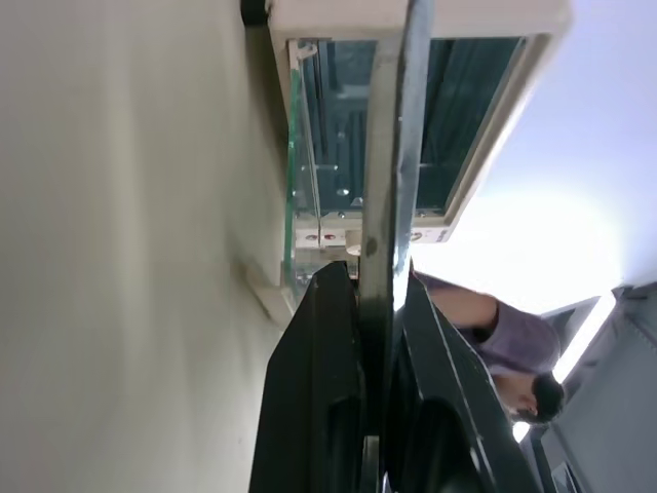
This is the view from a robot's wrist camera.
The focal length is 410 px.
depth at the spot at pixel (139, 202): 11.9 centimetres
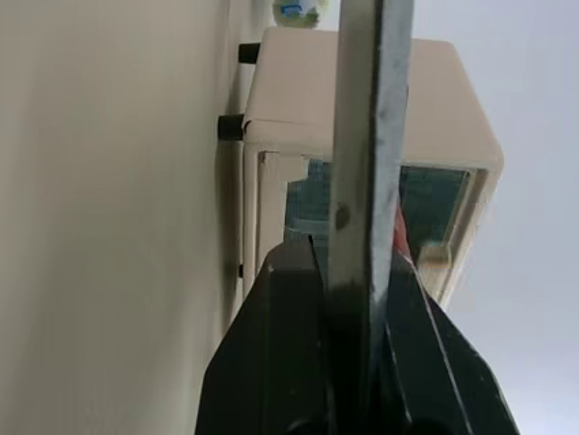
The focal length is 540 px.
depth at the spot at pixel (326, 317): 6.7 centimetres
